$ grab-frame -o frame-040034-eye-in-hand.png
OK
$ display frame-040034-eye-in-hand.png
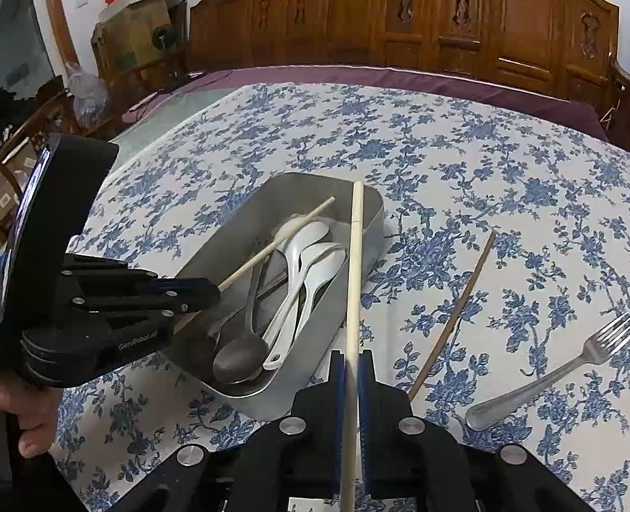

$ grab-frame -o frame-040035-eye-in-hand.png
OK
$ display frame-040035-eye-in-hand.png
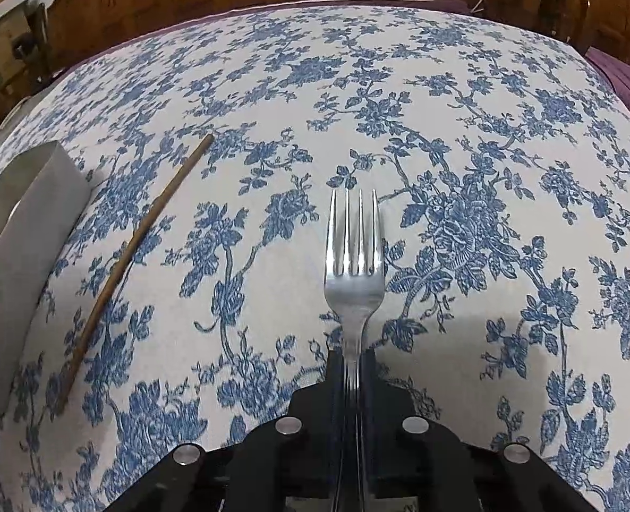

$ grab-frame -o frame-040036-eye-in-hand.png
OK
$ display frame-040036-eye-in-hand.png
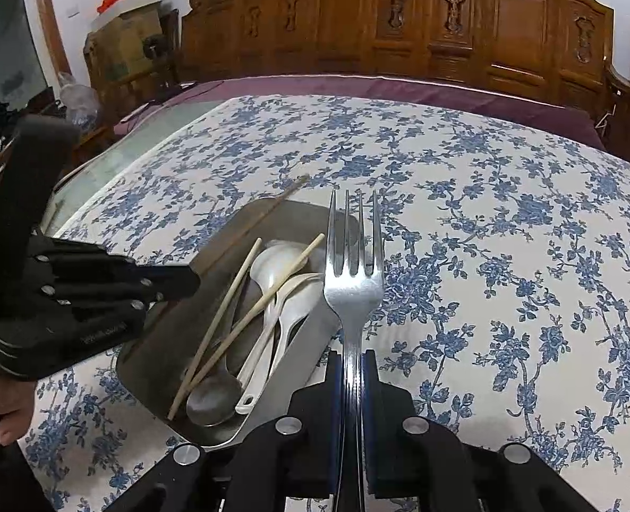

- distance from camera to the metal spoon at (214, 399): 21.5 cm
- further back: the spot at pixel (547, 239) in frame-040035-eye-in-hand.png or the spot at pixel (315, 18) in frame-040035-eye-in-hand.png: The spot at pixel (315, 18) in frame-040035-eye-in-hand.png
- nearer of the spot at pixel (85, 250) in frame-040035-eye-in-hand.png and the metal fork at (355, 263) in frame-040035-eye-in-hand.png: The metal fork at (355, 263) in frame-040035-eye-in-hand.png
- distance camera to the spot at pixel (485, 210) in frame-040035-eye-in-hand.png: 16.1 cm
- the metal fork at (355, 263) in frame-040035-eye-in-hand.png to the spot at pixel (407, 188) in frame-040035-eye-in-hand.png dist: 6.3 cm
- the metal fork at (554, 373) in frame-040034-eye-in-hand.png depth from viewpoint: 18.8 cm
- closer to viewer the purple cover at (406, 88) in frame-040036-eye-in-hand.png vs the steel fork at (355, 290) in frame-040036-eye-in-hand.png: The steel fork
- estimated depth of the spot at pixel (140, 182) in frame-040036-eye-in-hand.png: 52.2 cm
